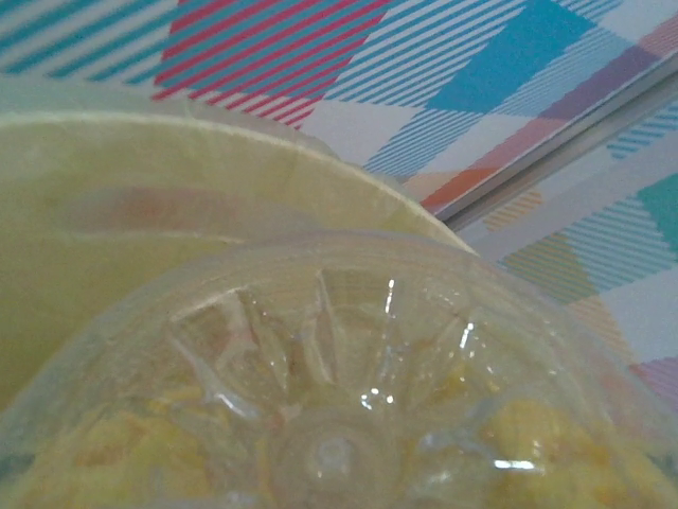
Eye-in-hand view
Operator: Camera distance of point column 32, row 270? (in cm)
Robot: About 12.1 centimeters from the camera.
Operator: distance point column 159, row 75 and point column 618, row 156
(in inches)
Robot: Best guess: 18.9 inches.
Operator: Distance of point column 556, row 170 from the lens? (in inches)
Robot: Around 19.4 inches.
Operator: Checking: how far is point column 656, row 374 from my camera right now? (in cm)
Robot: 46.0 centimeters or so.
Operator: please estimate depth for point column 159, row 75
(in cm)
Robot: Estimated at 16.0 centimeters.
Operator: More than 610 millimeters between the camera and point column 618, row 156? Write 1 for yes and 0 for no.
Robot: 0
